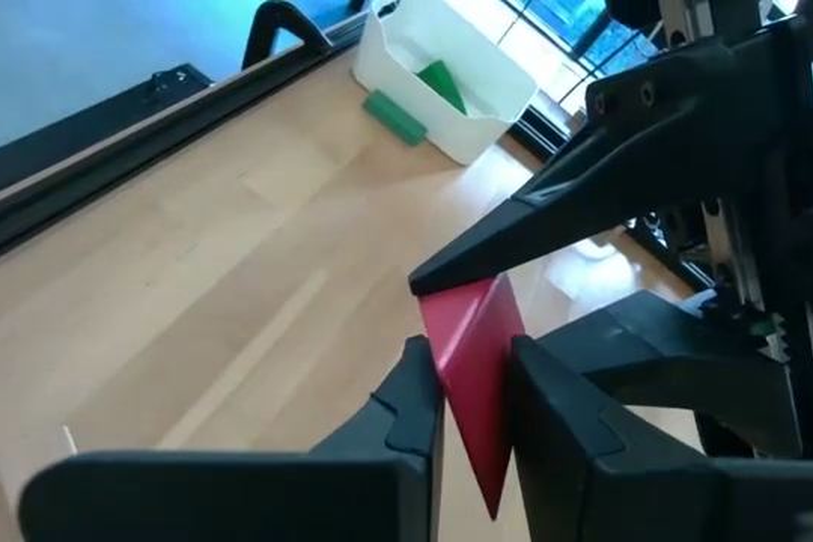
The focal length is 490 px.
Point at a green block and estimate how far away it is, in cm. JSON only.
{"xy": [380, 106], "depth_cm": 54.9}
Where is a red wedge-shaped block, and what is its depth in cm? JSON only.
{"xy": [470, 313], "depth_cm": 10.3}
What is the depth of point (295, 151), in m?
0.471
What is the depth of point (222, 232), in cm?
38.5
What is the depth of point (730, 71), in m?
0.101
